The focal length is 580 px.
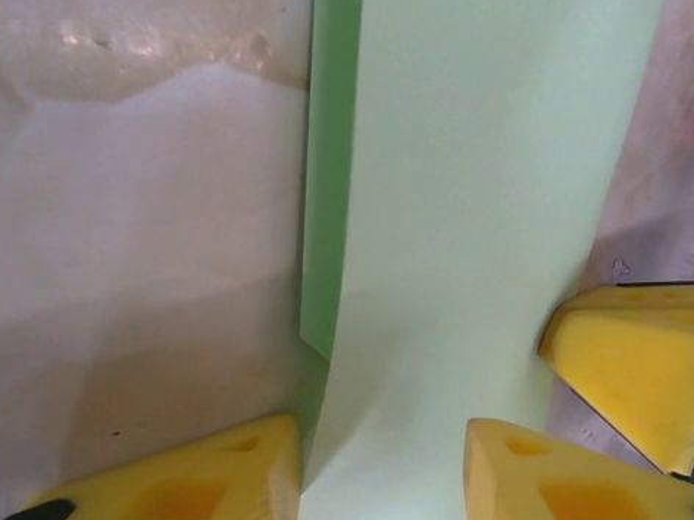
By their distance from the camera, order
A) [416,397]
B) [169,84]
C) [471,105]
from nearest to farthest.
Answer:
[169,84] → [471,105] → [416,397]

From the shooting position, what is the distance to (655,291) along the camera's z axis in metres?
0.160

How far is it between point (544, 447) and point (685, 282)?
0.122 metres

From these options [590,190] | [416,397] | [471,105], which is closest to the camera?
[471,105]

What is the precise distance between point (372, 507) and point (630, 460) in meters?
0.205

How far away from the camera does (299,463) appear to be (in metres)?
0.095

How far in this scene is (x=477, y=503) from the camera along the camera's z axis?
0.279ft

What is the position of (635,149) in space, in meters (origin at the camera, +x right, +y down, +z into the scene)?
(0.079, -0.030, 0.153)

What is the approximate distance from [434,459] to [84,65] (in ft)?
0.346

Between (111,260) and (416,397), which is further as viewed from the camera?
(416,397)

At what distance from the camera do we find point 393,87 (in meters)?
0.080

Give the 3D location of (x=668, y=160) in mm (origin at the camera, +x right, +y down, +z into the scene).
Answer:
(101, -31, 174)

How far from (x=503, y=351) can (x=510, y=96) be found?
6.1 centimetres

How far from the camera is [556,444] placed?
0.261 ft

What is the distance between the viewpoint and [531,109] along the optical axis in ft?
0.346

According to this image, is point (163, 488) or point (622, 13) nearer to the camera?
point (163, 488)

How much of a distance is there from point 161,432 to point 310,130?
4.4 cm

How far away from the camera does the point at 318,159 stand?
0.077 meters

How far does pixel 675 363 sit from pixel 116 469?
110 millimetres

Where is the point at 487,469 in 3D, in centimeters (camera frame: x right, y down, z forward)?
(1.9, 2.8, 7.7)

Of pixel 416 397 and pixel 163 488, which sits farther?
pixel 416 397

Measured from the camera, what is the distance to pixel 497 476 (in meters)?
0.072

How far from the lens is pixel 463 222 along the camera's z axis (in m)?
0.104
